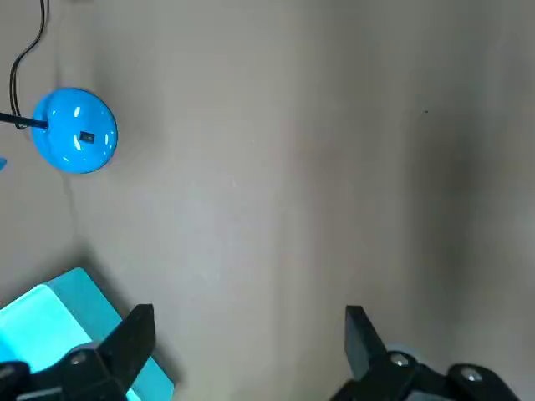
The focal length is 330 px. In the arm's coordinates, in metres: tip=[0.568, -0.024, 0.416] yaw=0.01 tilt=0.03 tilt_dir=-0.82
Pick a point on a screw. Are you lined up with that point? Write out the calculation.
Screw: pixel (469, 372)
Spot straight below the gripper: (263, 197)
Error right in the image: about 0.064 m
Error up in the image: about 0.013 m (as if seen from straight overhead; perspective puts the point's pixel below the landing spot)
Image right, in the arm's axes = (cos(yaw), sin(yaw)) = (cos(0.01), sin(0.01)) = (1.000, 0.010)
Image up, in the arm's axes = (-sin(yaw), cos(yaw)) = (-0.010, 1.000)
Move = error right * image right + error up * image up = 0.064 * (1.000, 0.010) + 0.013 * (-0.010, 1.000) = (0.064, 0.014) m
Goal = tip + move = (0.568, -0.024) + (0.064, 0.014) = (0.632, -0.010) m
Length of the move = sqrt(0.064^2 + 0.014^2) = 0.066 m
Lined up (within 0.02 m)? 0.066 >= 0.02, so no
